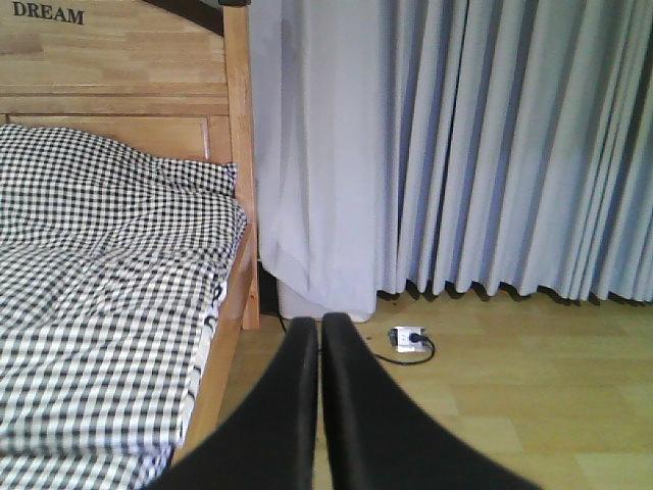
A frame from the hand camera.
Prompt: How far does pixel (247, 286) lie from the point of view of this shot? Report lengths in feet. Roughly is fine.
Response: 5

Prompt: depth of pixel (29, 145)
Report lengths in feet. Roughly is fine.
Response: 4

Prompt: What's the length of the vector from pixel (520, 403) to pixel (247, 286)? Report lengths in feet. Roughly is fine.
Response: 3

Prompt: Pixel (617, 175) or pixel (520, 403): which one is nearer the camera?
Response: pixel (520, 403)

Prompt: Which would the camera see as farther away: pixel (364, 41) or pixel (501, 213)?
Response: pixel (501, 213)

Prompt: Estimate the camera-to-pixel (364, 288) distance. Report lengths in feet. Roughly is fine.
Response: 5

